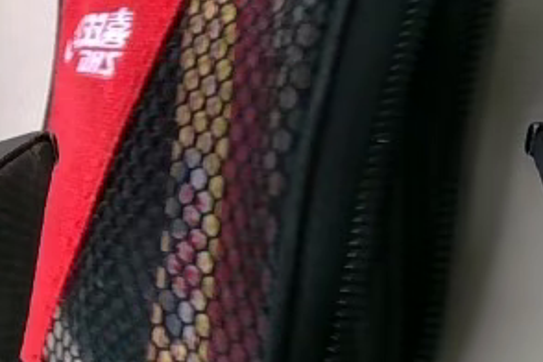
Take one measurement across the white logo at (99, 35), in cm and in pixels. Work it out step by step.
Real size ≈ 1.6 cm
Edges: (83, 75), (110, 12)
Size in pixels = √((110 − 83)² + (75 − 12)²) = 69 px
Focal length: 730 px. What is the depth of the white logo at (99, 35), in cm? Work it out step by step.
Depth = focal length × real size ÷ size in pixels = 730 × 1.6 ÷ 69 = 16.9 cm
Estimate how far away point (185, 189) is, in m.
0.130
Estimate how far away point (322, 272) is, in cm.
9.9
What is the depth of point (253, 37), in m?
0.120
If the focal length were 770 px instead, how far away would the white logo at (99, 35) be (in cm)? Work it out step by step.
Depth = focal length × real size ÷ size in pixels = 770 × 1.6 ÷ 69 = 17.9 cm
